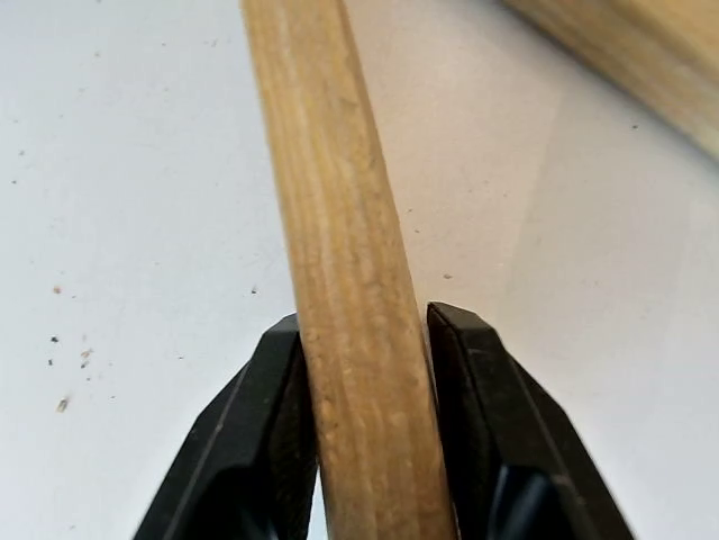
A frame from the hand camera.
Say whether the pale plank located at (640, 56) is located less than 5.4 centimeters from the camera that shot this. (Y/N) N
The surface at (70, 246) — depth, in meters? approximately 0.097 meters
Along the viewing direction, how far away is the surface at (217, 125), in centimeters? approximately 10.0 centimeters
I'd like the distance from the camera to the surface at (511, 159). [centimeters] approximately 10.4 centimeters
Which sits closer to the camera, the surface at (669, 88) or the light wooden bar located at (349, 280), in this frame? the light wooden bar located at (349, 280)
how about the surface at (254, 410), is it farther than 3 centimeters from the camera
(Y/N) Y
